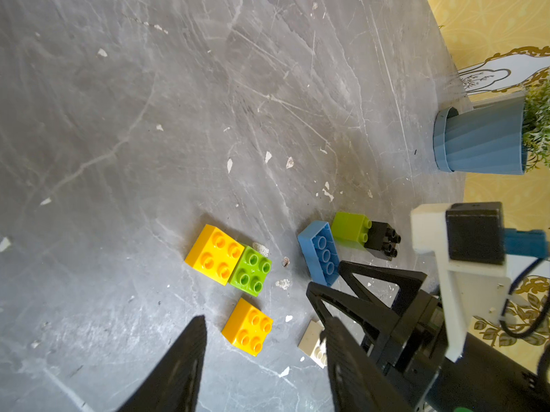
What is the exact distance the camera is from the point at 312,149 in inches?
10.38

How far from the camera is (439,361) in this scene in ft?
0.526

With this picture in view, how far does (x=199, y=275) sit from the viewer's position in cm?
18.4

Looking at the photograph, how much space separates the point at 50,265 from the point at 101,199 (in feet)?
0.141

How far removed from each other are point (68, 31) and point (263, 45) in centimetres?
14.7

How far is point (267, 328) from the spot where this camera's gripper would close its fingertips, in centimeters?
12.3

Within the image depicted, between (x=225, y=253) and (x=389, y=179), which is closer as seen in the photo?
(x=225, y=253)

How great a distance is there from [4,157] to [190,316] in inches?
5.77

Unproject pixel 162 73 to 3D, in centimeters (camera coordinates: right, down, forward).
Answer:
(-8.0, -8.8, 15.6)

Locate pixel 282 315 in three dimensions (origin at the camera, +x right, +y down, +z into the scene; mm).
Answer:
(7, 108, 246)

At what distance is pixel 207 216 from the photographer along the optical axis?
185 mm

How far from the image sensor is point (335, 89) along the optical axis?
0.934ft

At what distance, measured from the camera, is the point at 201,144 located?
0.584 feet

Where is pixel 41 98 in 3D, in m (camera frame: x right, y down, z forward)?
(-0.128, -0.055, 0.117)

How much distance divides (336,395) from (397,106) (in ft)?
1.392

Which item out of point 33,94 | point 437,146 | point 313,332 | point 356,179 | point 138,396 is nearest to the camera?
point 138,396

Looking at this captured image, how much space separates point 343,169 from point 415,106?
25.7 cm

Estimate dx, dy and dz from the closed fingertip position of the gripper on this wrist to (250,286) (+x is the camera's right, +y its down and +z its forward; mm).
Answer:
(-16, 15, 97)

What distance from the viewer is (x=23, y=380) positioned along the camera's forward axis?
0.120 meters

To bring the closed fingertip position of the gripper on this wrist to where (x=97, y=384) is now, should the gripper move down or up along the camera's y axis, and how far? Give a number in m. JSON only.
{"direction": "down", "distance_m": 0.058}

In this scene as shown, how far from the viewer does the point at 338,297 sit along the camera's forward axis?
22.7 cm

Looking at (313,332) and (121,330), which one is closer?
(121,330)

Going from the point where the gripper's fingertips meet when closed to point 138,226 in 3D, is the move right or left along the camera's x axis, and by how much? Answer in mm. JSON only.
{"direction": "left", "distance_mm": 88}

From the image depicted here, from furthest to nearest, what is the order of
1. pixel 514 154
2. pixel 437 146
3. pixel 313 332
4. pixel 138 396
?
pixel 437 146 → pixel 514 154 → pixel 313 332 → pixel 138 396

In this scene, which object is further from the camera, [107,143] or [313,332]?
[313,332]

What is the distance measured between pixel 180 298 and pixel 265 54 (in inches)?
8.42

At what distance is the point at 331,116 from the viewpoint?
0.282m
